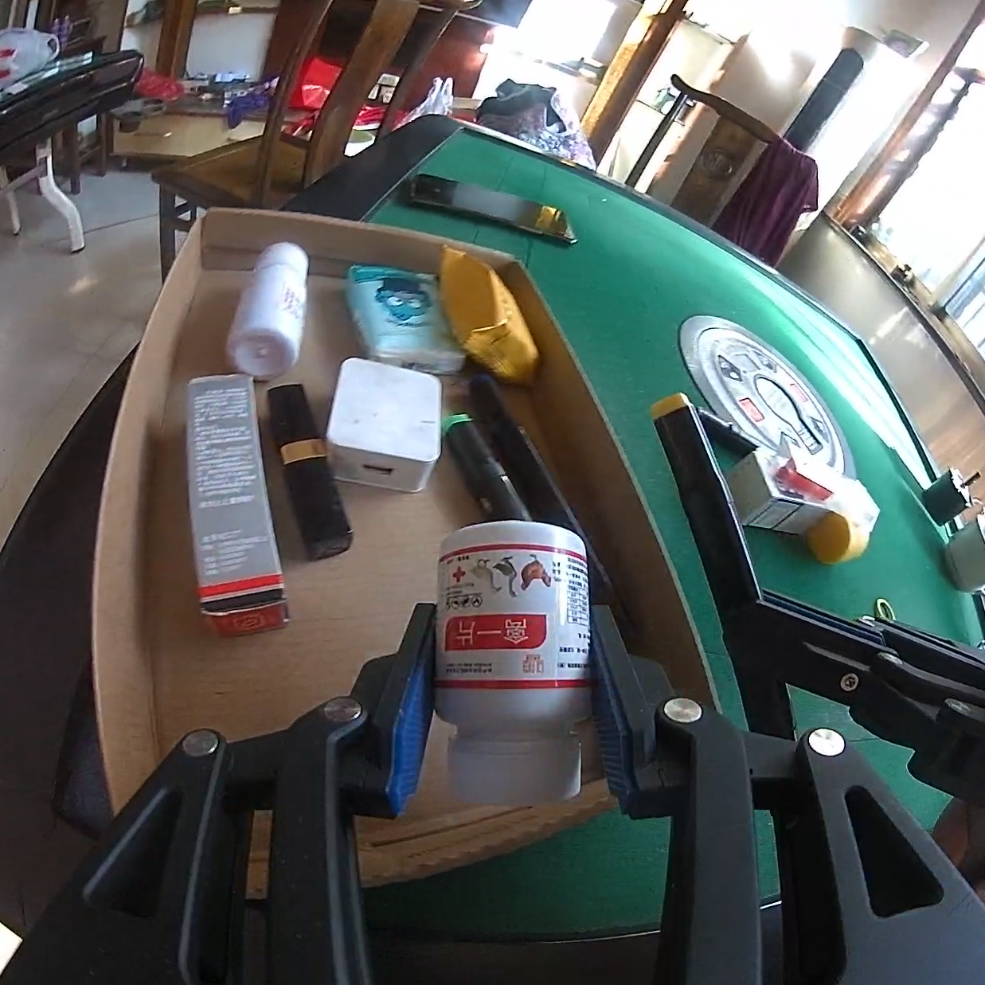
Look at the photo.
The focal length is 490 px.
cardboard tray pixel:
134,443
gripper opening for the white medicine bottle at 513,627:
3.2 cm.
distance from camera to the grey box at 230,499:
13.9 cm.
